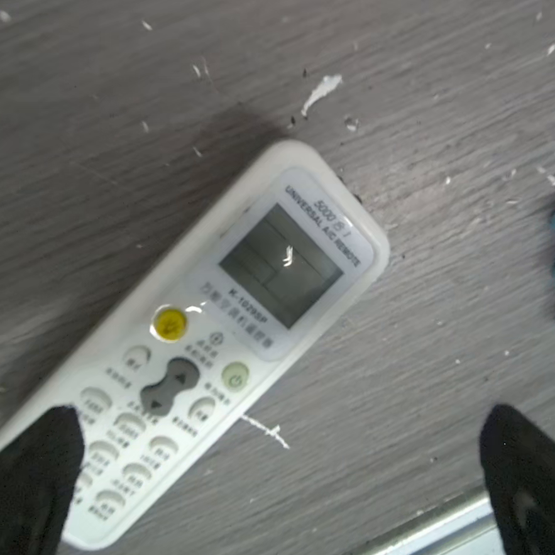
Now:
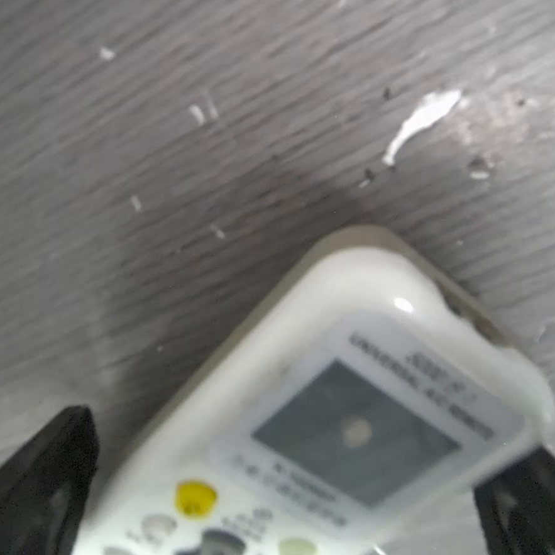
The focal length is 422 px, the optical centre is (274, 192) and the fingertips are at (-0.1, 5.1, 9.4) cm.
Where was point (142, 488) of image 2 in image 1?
[130, 320]
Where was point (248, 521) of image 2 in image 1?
[205, 347]
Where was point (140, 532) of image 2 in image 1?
[118, 367]
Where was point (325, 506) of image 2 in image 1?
[260, 328]
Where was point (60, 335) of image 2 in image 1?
[58, 234]
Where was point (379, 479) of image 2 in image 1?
[295, 303]
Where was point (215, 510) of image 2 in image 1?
[184, 335]
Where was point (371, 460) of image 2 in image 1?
[289, 286]
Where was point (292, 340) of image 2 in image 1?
[253, 189]
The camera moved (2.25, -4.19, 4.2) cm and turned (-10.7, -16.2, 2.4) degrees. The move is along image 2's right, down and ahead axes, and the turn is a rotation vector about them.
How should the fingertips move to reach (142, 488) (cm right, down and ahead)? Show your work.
Match in image 1: (130, 320)
Lens distortion: small
Without the rotation = (130, 320) rotated by (10.7, 16.2, -2.4) degrees = (261, 236)
Disparity in y = 236 - 488 = -252 px
Pixels from centre = 236 - 192 = 44 px
Depth = (focal length × move down - pixels from centre × move ahead) / disparity = (422 × (-4.19) - 44 × 4.2) / (-252) = (-1768.18 - 184.8) / (-252) = -1952.98 / (-252) = 7.7 cm
Right of the camera ≈ -2.4 cm
Down from the camera ≈ 5.0 cm
From the fingertips = (right, down, depth) - fingertips = (-2.4, 5.0, 7.7) - (-0.1, 5.1, 9.4) = (-2.3, -0.1, -1.7) cm
Between the fingers? maybe
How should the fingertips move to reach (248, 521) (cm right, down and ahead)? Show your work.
Match in image 1: (205, 347)
Lens distortion: small
Without the rotation = (205, 347) rotated by (10.7, 16.2, -2.4) degrees = (331, 262)
Disparity in y = 262 - 521 = -259 px
Pixels from centre = 262 - 192 = 70 px
Depth = (focal length × move down - pixels from centre × move ahead) / disparity = (422 × (-4.19) - 70 × 4.2) / (-259) = (-1768.18 - 294) / (-259) = -2062.18 / (-259) = 8.0 cm
Right of the camera ≈ -0.5 cm
Down from the camera ≈ 5.8 cm
From the fingertips = (right, down, depth) - fingertips = (-0.5, 5.8, 8.0) - (-0.1, 5.1, 9.4) = (-0.4, 0.7, -1.4) cm
Between the fingers? yes
